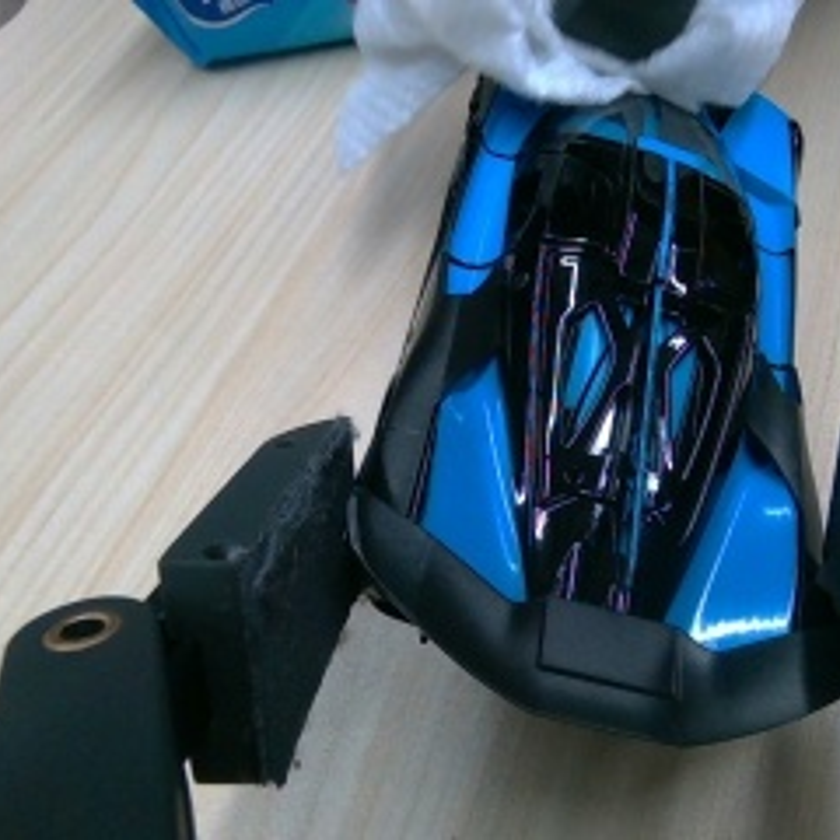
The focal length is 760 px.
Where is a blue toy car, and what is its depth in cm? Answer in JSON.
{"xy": [586, 523], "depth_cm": 8.6}
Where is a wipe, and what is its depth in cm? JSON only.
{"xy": [428, 40], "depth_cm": 13.3}
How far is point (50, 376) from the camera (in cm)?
19.2
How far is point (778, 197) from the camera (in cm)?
12.8
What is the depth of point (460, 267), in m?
0.100
